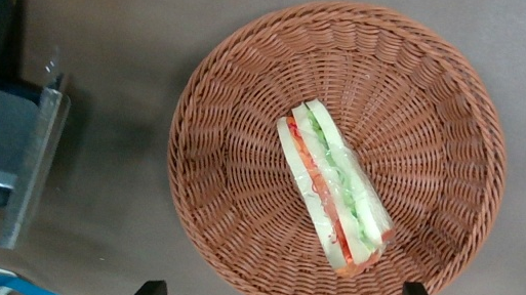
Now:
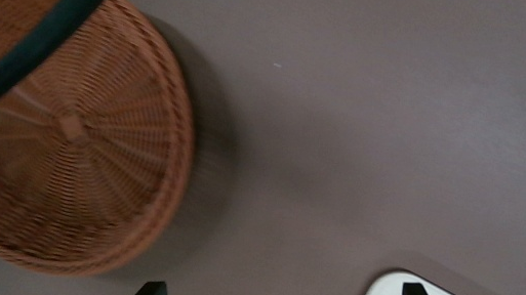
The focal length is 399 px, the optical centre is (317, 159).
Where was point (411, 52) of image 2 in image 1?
out of view
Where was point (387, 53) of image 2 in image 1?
out of view
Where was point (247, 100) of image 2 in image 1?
[520, 95]
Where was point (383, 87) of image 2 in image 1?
out of view
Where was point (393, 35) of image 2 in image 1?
out of view
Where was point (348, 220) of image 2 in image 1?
out of view
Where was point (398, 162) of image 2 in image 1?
out of view
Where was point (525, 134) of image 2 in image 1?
out of view
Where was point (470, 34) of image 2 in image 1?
out of view
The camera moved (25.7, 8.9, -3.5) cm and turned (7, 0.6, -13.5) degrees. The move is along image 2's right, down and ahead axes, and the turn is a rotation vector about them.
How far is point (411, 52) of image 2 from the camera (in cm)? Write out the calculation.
In image 1: out of view, so can't triangulate
Depth by eye ≈ 37.7 cm
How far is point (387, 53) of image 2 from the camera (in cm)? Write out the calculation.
In image 1: out of view, so can't triangulate
Depth by eye ≈ 38.0 cm
